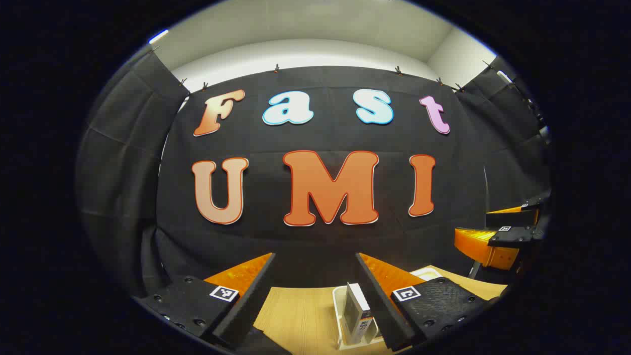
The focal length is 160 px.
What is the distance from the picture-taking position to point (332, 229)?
594 mm

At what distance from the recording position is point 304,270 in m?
0.58

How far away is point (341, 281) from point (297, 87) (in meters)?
1.08

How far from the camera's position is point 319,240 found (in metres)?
0.59

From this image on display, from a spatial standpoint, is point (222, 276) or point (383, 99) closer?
point (222, 276)

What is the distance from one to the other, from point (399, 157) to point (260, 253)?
74.7cm

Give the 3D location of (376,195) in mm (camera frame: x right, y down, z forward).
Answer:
(241, 81, 603)

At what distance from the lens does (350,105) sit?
645mm

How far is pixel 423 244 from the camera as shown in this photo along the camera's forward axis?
22.14 inches

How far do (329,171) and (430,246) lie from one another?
0.64 m

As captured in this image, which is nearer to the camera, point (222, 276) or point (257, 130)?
point (222, 276)

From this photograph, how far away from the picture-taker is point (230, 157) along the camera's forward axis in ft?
2.04

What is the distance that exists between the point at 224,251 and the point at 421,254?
0.93 metres

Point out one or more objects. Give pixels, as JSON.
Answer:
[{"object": "desk", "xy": [299, 314]}]

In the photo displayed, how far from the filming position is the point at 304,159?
0.61 meters

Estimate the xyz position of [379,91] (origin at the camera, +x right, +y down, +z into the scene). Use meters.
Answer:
(0.326, -0.501, 0.661)

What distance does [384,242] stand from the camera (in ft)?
1.98
